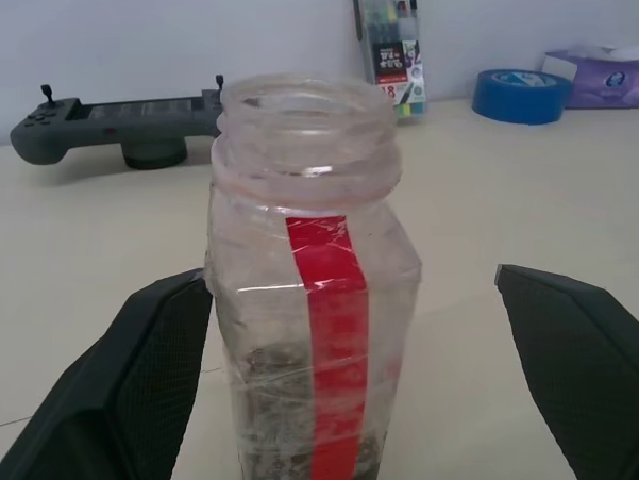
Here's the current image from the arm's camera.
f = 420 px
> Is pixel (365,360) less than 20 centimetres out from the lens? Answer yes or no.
Yes
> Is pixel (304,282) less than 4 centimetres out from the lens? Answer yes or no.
No
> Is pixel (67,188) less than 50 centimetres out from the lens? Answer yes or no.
Yes
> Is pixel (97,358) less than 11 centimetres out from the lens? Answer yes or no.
Yes
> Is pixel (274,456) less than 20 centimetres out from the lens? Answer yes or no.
Yes
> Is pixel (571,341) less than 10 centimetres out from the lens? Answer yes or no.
Yes
